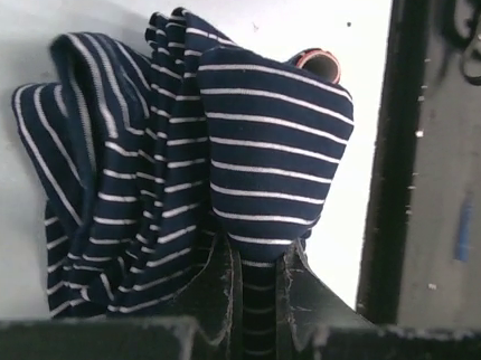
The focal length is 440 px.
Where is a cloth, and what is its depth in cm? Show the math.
Pixel: (197, 139)
Endpoints: (19, 131), (312, 225)
Size in the image = √((312 − 19)² + (225 − 131)²) = 308 px
True size ≈ 8.5 cm
Distance = focal length × true size / size in the image = 440 × 8.5 / 308 = 12.1 cm
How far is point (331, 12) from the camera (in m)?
0.205
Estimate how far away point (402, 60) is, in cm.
26.2
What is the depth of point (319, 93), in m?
0.123
